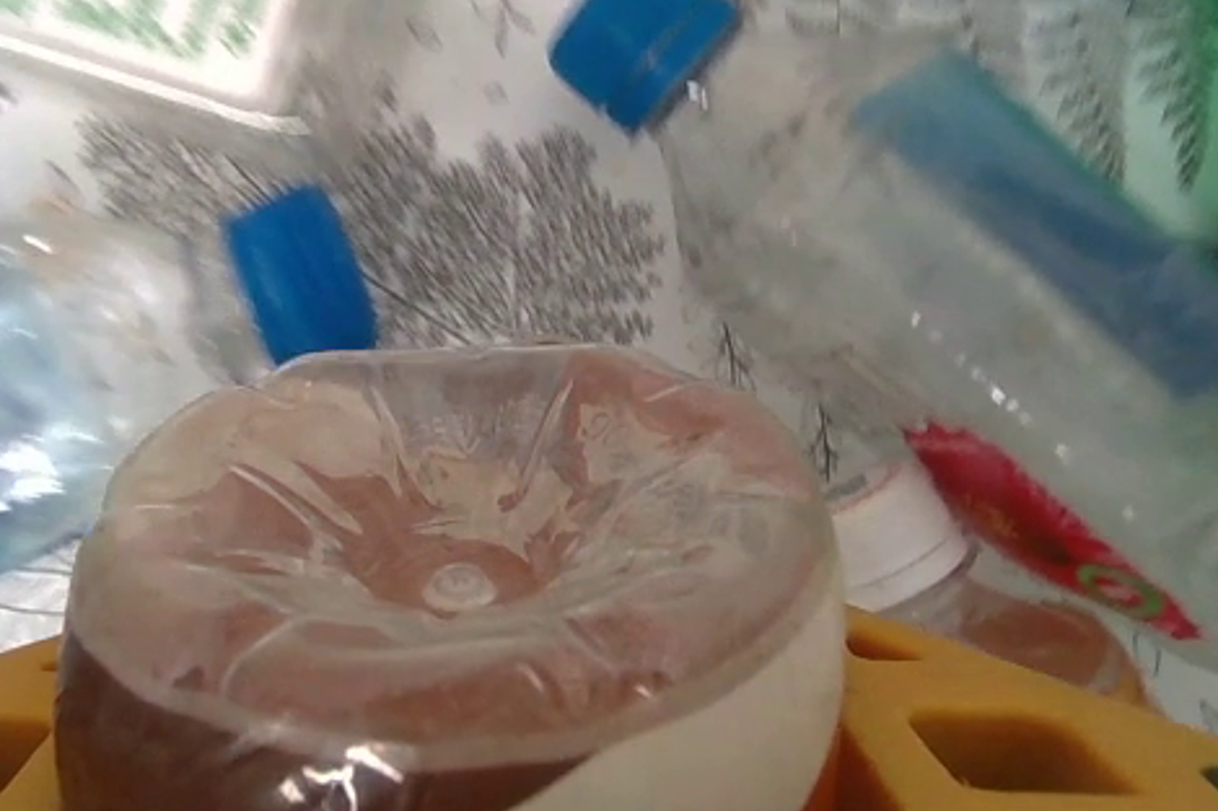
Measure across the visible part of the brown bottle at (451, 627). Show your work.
Actual span ~ 4.8 cm
Edges: (66, 627), (843, 627)
Span in pixels = 843 - 66 = 777 px
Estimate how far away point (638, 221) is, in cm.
21.0
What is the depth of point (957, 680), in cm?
7.5
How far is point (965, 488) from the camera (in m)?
0.176
